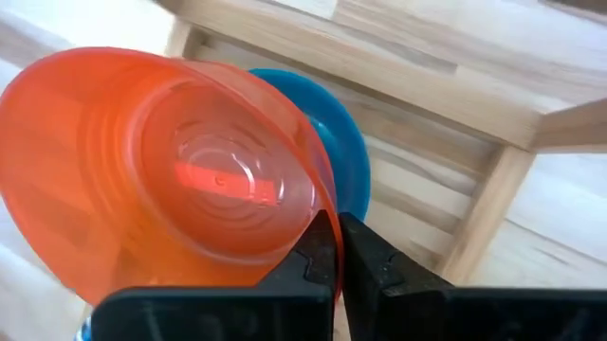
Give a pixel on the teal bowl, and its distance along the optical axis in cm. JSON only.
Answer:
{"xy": [348, 163], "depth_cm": 15.0}

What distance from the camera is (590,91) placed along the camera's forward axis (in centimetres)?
16.5

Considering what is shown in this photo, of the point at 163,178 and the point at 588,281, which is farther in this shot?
the point at 588,281

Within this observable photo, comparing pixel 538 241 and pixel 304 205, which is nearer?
pixel 304 205

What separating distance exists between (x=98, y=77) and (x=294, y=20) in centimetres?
13.5

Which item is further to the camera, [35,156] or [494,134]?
[494,134]

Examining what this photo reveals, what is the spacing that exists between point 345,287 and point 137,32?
26.7cm

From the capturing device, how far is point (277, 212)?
5.01 inches

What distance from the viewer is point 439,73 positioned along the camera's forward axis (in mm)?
187

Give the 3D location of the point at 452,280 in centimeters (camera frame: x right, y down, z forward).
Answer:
(8.6, 6.3, 17.9)

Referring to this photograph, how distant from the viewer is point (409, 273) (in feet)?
0.207

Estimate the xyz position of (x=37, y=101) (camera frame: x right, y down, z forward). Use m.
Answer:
(-0.094, -0.025, 0.106)

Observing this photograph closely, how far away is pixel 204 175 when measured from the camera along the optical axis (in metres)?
0.131

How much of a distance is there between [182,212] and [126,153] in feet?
0.114

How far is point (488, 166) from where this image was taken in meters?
0.180

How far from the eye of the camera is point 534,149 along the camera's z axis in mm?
157

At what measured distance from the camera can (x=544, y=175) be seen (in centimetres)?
17.1

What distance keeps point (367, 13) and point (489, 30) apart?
0.242 ft
